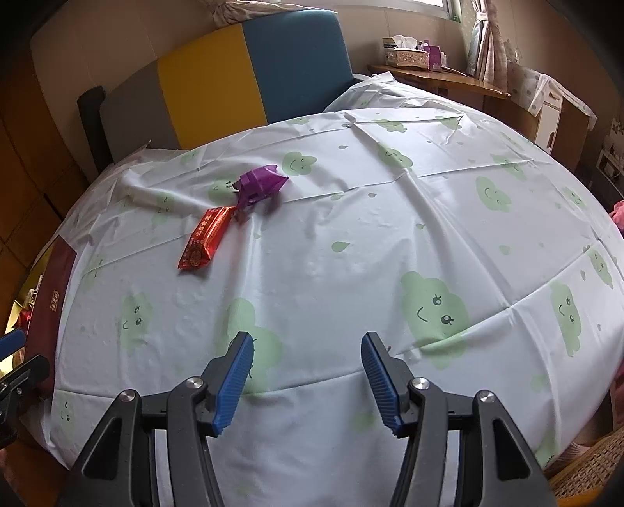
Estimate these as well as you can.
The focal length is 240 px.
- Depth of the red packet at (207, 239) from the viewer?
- approx. 7.7 in
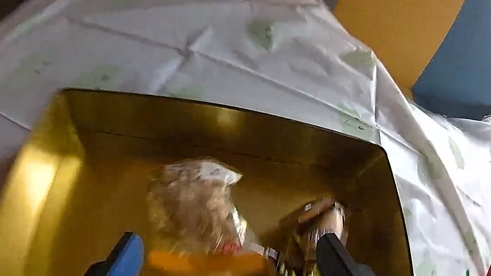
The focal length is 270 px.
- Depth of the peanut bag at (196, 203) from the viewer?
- approx. 6.5 in
